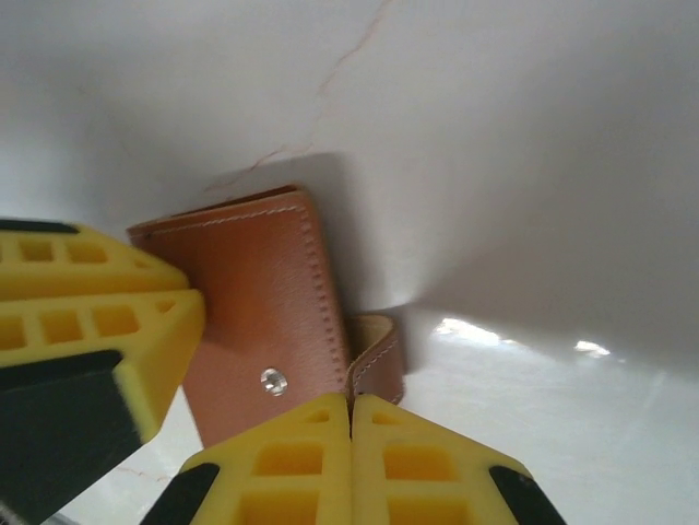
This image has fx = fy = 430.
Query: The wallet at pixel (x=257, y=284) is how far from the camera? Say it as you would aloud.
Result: Five inches
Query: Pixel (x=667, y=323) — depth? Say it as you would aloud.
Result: Four inches
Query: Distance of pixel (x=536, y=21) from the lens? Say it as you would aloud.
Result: Three inches
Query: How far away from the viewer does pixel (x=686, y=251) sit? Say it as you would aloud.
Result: Three inches
